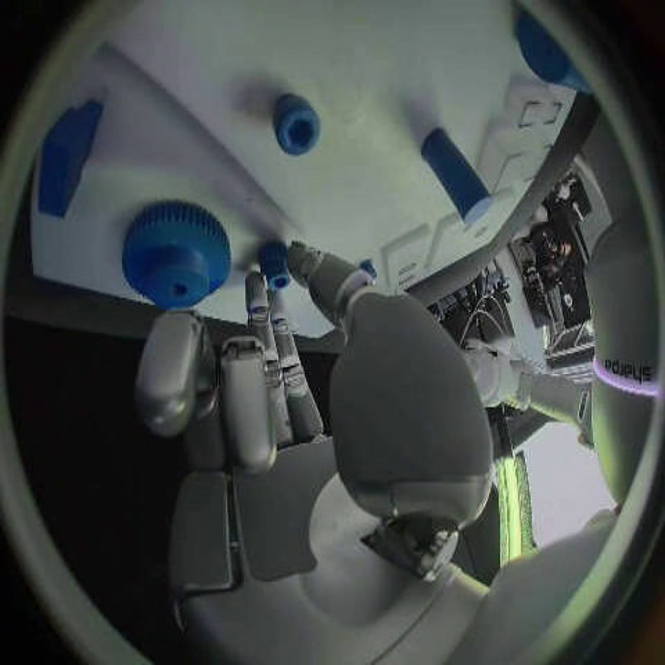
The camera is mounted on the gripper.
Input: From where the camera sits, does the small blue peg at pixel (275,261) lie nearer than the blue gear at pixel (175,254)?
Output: no
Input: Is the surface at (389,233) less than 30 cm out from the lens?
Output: yes
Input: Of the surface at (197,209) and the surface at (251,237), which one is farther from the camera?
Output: the surface at (251,237)
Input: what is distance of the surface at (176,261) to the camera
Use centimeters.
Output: 7 cm
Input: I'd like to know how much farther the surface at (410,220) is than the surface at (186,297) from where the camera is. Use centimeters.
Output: 6 cm
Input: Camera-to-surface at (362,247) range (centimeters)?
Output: 16 cm
